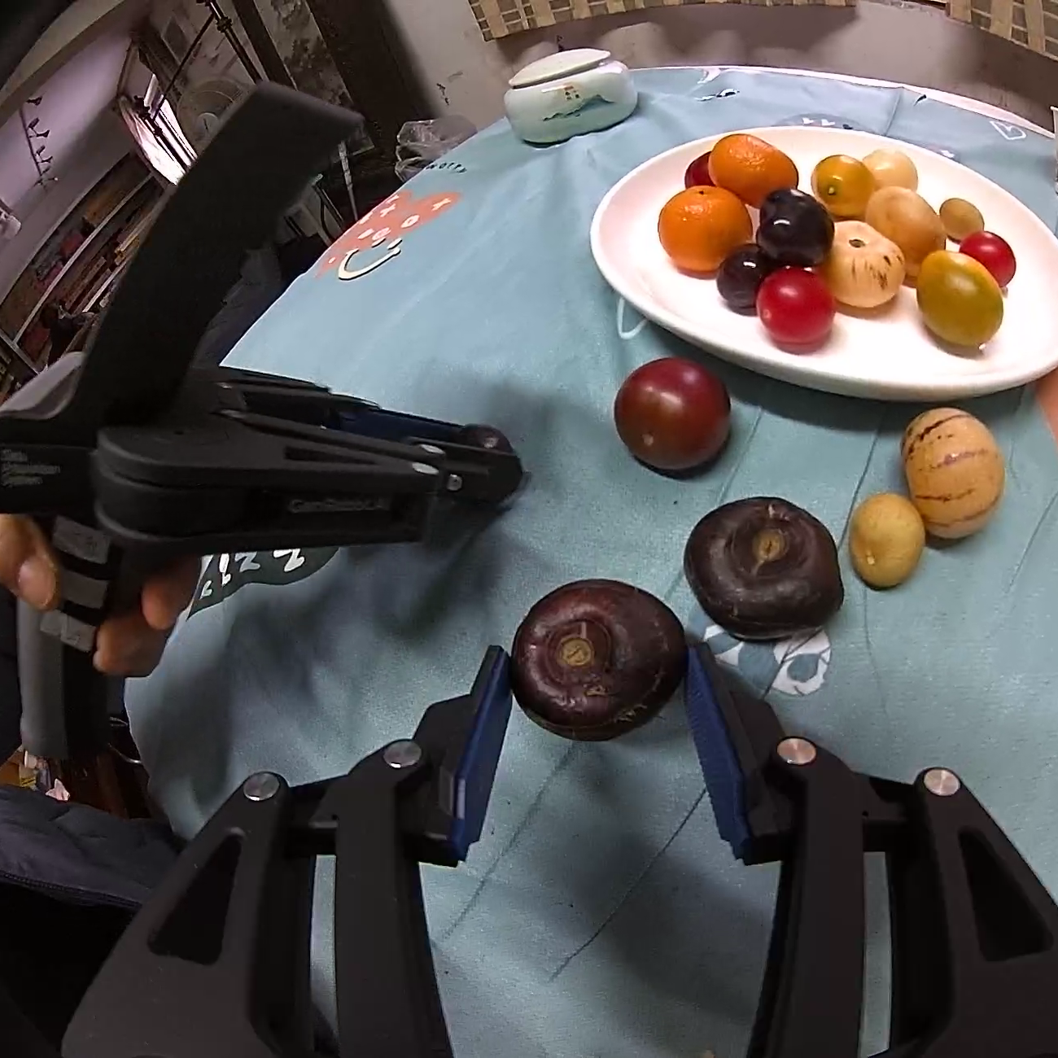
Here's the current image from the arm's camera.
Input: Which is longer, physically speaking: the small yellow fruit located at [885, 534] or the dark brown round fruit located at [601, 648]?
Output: dark brown round fruit
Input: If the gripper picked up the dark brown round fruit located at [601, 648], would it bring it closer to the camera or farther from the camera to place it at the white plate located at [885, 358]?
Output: farther
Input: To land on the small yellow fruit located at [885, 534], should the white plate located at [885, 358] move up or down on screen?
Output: down
